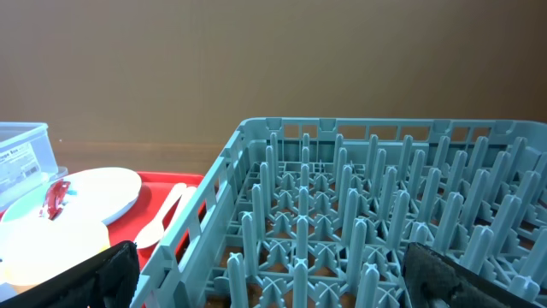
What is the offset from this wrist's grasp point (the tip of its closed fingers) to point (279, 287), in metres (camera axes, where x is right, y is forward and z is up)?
(0.010, 0.189, -0.103)

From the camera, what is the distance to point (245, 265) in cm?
29.9

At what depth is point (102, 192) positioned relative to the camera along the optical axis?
46.9cm

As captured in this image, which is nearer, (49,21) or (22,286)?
(22,286)

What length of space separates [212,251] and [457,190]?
0.362 m

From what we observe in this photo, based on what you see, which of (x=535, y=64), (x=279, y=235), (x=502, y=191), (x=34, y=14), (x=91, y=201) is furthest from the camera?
(x=34, y=14)

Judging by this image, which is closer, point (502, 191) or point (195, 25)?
point (502, 191)

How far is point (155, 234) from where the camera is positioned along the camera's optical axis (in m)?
0.361

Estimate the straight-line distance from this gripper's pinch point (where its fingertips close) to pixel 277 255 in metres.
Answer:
0.237

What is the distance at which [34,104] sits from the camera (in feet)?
2.249

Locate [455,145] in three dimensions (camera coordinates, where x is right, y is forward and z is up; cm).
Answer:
(31.5, 46.7, 1.5)

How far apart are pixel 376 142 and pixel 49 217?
500 mm

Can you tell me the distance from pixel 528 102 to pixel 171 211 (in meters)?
0.701

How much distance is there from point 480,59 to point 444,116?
12.2 centimetres

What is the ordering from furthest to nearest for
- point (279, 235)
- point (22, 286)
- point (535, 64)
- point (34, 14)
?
1. point (34, 14)
2. point (535, 64)
3. point (279, 235)
4. point (22, 286)

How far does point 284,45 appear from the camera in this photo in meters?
0.565

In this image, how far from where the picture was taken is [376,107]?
1.936ft

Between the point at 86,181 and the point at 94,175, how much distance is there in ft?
0.053

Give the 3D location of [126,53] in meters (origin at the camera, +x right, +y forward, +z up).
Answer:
(-0.317, 0.607, 0.221)

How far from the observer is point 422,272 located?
0.083m

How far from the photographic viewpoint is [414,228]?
327 millimetres

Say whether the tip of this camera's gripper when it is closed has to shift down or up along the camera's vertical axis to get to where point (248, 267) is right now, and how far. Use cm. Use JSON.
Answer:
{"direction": "down", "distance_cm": 8.7}

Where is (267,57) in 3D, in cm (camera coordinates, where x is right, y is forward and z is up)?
(-0.7, 57.8, 20.0)

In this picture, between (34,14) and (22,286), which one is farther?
(34,14)

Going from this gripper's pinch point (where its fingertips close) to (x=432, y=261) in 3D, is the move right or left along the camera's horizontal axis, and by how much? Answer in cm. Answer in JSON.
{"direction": "right", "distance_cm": 4.6}

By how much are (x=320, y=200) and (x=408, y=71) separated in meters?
0.347

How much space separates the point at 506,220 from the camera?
0.952ft
